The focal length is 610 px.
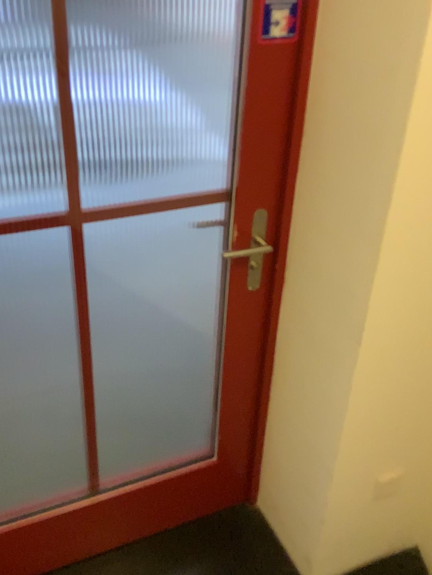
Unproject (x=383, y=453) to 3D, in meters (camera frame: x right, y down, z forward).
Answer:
(0.43, 0.43, 1.61)

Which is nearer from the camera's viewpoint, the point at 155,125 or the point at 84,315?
the point at 84,315

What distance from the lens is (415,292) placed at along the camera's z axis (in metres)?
1.35

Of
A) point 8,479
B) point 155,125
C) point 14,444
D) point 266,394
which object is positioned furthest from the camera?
point 155,125

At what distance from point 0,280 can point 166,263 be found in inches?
36.0

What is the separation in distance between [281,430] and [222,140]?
41.6 inches

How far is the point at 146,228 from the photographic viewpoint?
2749mm

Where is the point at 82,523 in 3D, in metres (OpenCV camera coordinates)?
(-0.39, 0.68, 1.78)

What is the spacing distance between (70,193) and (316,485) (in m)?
1.00

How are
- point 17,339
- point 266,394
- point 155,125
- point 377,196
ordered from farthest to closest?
point 17,339 > point 155,125 > point 266,394 > point 377,196

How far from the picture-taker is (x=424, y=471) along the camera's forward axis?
1.81m

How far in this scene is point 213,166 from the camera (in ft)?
7.52

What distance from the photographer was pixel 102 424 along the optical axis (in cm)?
232

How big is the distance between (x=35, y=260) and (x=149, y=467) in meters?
1.67

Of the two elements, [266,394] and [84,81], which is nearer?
[266,394]

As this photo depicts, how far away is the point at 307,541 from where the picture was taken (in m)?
1.75

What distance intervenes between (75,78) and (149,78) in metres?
0.38

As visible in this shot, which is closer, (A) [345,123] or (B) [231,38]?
(A) [345,123]

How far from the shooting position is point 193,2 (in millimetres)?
2073

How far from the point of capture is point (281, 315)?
164 centimetres

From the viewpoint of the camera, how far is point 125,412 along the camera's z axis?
2.39 m

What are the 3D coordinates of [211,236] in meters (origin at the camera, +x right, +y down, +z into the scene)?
(-0.02, -0.21, 2.50)

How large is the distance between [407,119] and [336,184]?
0.25m
